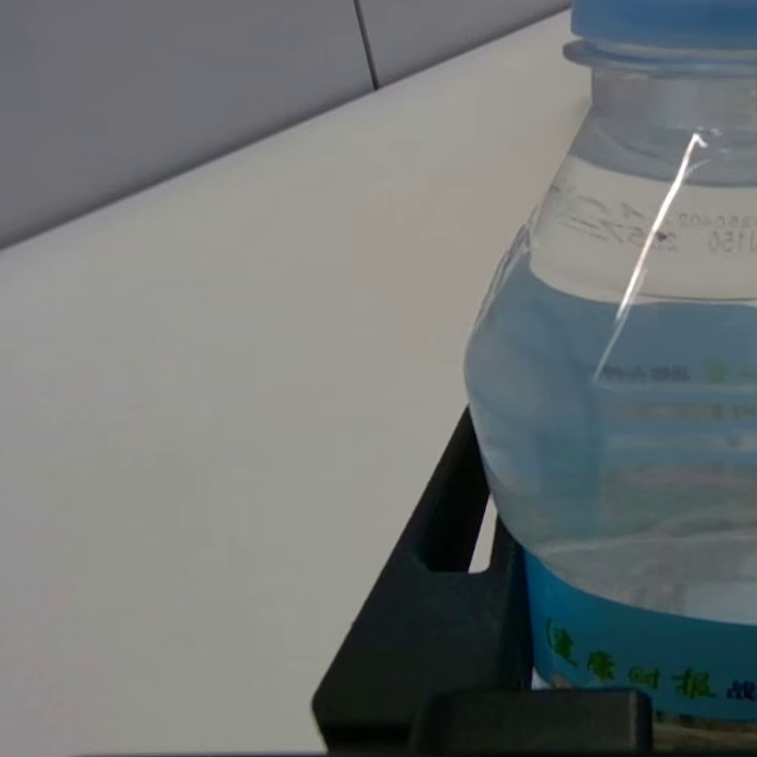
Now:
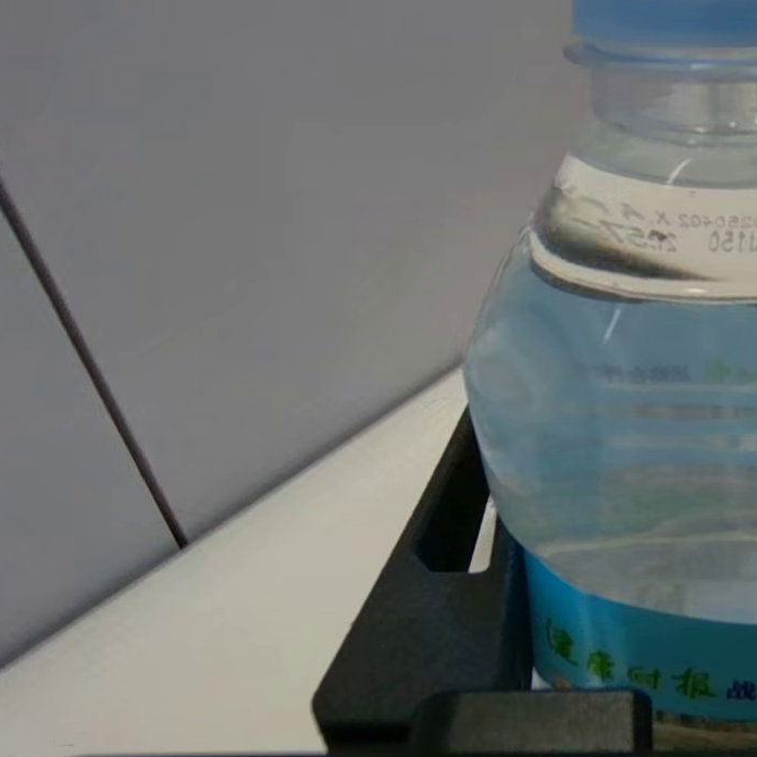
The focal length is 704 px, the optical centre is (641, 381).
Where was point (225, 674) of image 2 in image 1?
[422, 148]
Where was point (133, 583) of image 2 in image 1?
[345, 104]
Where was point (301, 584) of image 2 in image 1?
[463, 113]
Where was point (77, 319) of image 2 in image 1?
out of view
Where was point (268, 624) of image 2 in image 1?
[445, 129]
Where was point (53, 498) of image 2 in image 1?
[306, 14]
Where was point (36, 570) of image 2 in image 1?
[295, 67]
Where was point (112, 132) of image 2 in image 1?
out of view
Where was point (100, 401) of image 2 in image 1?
out of view
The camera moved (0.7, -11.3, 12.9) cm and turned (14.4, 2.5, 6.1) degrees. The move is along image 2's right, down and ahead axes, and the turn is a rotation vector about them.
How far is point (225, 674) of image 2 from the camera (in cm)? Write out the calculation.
Same point in image 1: (422, 148)
Lens distortion: small
Without the rotation = (422, 148) rotated by (-14.4, -2.5, -6.1) degrees = (385, 356)
Shift in y = 356 - 674 = -318 px
Pixels from centre = 356 - 381 = -25 px
Depth = (focal length · move down - pixels from centre · move ahead) / shift = (704 · (-11.3) - (-25) · 12.9) / (-318) = (-7955.2 - (-322.5)) / (-318) = -7632.7 / (-318) = 24.0 cm
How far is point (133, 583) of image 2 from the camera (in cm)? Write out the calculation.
Same point in image 1: (345, 104)
Lens distortion: small
Without the rotation = (345, 104) rotated by (-14.4, -2.5, -6.1) degrees = (309, 322)
Shift in y = 322 - 583 = -261 px
Pixels from centre = 322 - 381 = -59 px
Depth = (focal length · move down - pixels from centre · move ahead) / shift = (704 · (-11.3) - (-59) · 12.9) / (-261) = (-7955.2 - (-761.1)) / (-261) = -7194.1 / (-261) = 27.6 cm
